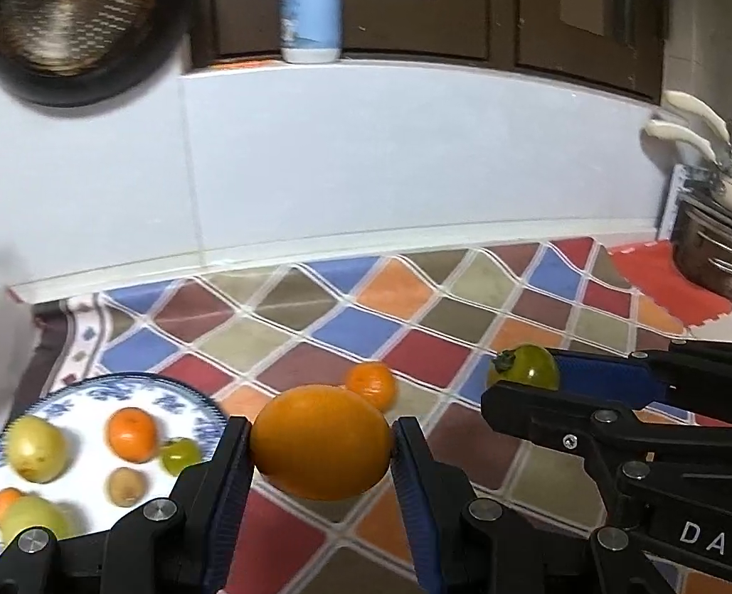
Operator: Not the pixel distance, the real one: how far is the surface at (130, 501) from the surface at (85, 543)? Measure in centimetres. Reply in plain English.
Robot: The estimated distance from the surface at (85, 543) to the surface at (130, 501) is 20.6 cm.
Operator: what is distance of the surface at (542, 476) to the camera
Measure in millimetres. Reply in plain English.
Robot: In this image, the depth of the surface at (542, 476) is roughly 277 mm.
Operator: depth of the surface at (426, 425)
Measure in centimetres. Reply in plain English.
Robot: The surface at (426, 425) sits 32.0 cm from the camera.
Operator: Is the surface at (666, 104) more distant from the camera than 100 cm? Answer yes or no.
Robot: No.
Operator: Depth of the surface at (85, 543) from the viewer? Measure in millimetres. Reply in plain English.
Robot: The estimated depth of the surface at (85, 543) from the camera is 62 mm.
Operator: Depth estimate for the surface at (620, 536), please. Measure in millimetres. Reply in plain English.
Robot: The range from the camera to the surface at (620, 536) is 64 mm.
